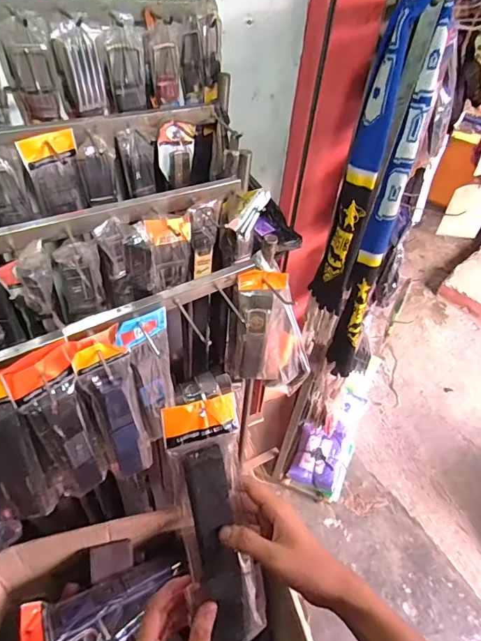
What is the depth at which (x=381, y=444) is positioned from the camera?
1.865 m

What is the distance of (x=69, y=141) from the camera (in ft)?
2.024

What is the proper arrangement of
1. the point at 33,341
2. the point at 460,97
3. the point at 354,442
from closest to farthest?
the point at 33,341 → the point at 354,442 → the point at 460,97

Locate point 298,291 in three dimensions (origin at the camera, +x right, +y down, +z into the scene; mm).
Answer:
(182, -92, 1259)

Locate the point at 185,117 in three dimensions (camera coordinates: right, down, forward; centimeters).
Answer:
(-9.6, -35.8, 71.2)

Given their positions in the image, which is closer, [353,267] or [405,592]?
[353,267]

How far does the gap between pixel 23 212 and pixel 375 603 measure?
2.189 feet

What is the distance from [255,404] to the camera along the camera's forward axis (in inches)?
68.00

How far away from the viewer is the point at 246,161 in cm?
69.0

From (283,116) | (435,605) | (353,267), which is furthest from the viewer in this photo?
(435,605)

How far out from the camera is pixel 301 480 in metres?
1.532

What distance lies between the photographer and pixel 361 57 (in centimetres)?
90.8

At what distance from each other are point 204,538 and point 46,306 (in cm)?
32.7

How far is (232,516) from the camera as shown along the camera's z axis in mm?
424

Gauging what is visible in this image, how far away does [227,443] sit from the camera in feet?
1.382

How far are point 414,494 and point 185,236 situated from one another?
1536 millimetres

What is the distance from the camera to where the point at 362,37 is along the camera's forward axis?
88.4 centimetres

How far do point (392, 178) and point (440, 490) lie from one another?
155.7 cm

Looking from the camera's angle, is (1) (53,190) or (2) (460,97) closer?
(1) (53,190)

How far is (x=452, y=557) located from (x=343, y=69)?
5.411ft

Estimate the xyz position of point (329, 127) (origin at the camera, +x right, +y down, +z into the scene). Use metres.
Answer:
(0.232, -0.505, 1.040)

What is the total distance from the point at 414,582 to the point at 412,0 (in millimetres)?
1653

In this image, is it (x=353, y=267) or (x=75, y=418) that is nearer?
(x=75, y=418)
